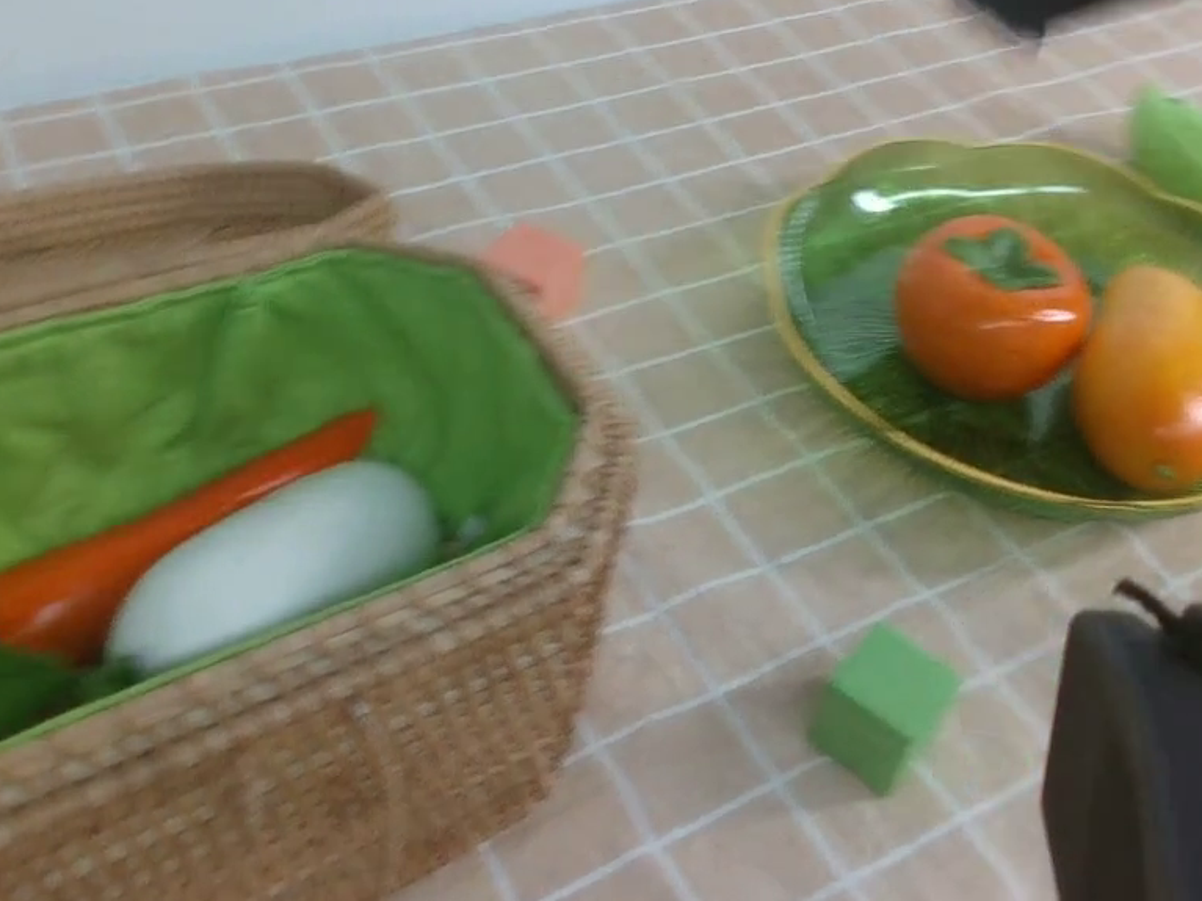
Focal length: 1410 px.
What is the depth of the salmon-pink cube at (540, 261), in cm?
62.7
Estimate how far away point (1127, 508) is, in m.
0.57
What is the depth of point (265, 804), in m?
0.36
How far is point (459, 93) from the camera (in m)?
0.82
